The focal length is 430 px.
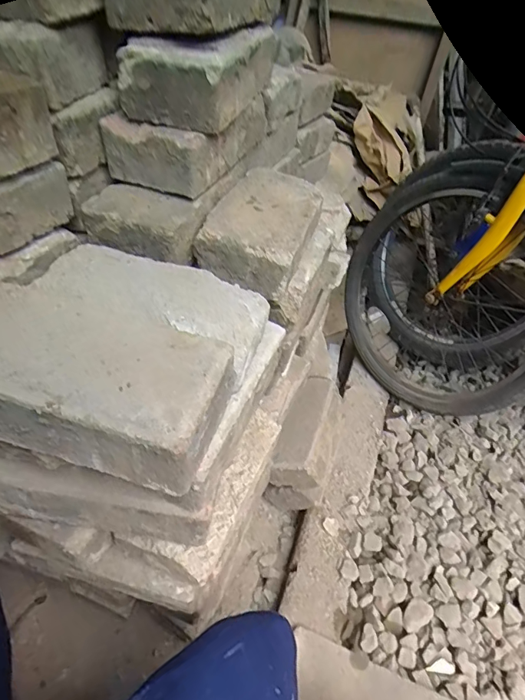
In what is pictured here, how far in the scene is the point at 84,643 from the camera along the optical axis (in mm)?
652

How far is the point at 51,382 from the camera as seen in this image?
285mm

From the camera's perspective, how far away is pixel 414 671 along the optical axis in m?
0.61

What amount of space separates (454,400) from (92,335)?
2.531ft

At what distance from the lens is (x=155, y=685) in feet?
1.27

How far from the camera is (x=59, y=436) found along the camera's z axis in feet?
0.95

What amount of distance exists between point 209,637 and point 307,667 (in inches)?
12.11

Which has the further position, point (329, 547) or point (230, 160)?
point (329, 547)

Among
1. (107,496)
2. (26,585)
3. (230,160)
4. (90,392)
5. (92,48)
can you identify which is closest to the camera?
(90,392)

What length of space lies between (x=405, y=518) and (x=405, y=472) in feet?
0.30

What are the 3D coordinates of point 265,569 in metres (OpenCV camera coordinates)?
(0.006, 0.387, 0.752)

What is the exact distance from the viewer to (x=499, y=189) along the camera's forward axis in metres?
0.73

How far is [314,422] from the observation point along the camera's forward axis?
74.3cm

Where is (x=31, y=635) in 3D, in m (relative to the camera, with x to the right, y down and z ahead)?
(-0.349, 0.432, 0.647)

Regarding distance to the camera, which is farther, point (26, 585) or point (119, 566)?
point (26, 585)

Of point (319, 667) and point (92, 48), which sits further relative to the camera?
point (319, 667)

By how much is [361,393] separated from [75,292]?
2.436ft

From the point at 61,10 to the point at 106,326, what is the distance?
0.852ft

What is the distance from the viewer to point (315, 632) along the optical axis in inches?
25.32

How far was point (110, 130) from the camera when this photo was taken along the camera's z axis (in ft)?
1.41

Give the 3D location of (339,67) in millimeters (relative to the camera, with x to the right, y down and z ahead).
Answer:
(280, -1028, 1555)

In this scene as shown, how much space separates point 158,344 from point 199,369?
4.2 cm

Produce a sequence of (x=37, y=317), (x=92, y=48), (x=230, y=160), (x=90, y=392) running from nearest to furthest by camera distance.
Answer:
(x=90, y=392), (x=37, y=317), (x=92, y=48), (x=230, y=160)
